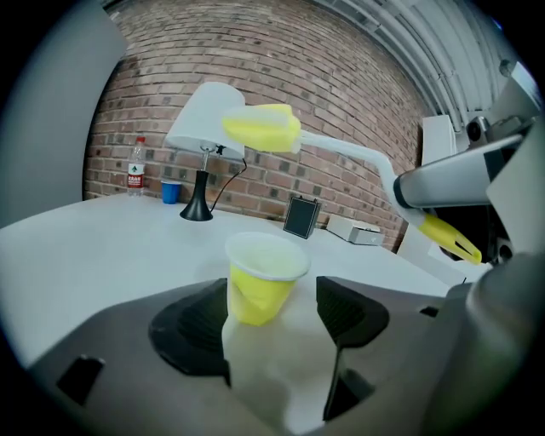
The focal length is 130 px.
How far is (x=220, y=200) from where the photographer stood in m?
0.477

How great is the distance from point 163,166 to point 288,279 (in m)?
0.579

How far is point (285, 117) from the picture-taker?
0.086 meters

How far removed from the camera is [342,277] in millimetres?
223

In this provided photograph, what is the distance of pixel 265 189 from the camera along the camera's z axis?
0.507m

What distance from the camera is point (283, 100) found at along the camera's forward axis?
42.3 centimetres

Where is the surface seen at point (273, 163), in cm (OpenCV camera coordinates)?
(0.3, -20.8, 48.7)

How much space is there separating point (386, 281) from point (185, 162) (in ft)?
2.345

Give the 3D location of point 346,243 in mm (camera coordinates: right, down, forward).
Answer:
(275, 107, 441)

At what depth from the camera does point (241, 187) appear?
48.4cm

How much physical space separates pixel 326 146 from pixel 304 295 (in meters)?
0.180

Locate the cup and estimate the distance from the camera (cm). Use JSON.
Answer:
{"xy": [260, 281], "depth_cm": 8.2}

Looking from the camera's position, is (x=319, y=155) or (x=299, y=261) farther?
(x=319, y=155)

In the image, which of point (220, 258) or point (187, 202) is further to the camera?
point (187, 202)

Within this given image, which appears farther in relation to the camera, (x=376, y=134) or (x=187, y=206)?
(x=376, y=134)

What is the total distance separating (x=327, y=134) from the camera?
502mm

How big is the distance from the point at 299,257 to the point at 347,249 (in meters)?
0.358

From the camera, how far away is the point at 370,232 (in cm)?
46.2
